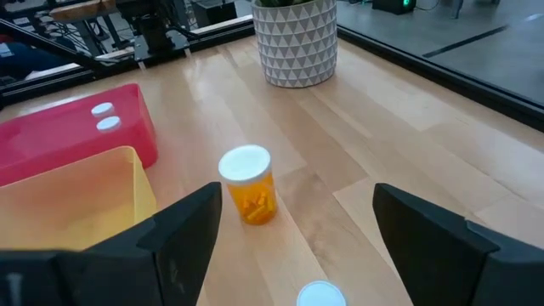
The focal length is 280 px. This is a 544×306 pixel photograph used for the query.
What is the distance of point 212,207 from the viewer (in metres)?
0.097

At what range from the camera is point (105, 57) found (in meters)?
0.713

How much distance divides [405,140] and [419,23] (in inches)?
145.05

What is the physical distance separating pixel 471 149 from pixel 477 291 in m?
0.292

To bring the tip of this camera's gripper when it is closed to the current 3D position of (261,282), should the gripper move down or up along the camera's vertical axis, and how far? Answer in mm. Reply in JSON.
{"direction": "down", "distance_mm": 86}

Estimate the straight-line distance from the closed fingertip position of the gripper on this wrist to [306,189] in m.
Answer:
0.180

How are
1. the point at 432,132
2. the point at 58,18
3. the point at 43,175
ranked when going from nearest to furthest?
the point at 43,175, the point at 432,132, the point at 58,18

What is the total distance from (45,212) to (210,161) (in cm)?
17.6

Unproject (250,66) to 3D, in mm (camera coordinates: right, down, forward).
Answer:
(-41, -174, 558)

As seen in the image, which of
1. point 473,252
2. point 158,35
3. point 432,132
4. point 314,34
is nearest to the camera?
point 473,252

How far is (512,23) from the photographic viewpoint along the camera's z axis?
2.872m

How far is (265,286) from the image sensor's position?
21.5cm

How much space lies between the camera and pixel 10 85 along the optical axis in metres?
0.613

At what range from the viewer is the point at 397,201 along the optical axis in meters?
0.090

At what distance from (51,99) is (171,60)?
0.266 metres

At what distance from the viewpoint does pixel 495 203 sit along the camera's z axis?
0.788 feet

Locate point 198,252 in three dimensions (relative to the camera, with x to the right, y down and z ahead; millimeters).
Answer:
(-23, 32, 88)

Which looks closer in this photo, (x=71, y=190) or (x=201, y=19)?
(x=71, y=190)

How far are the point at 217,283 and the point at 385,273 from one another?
0.134m

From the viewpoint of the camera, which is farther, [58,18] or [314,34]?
[58,18]

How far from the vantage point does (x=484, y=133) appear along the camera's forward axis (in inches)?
12.17

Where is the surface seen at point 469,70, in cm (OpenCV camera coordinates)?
(167.0, -67.9, 227.1)

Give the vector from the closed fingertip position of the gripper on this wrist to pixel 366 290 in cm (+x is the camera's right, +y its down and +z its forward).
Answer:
(6.1, 8.4, 9.3)

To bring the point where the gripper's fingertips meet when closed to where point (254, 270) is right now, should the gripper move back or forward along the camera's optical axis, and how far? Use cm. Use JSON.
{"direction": "forward", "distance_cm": 11.7}

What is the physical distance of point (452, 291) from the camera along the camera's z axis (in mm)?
67

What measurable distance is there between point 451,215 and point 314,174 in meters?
0.221

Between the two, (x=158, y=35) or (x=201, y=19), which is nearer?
(x=158, y=35)
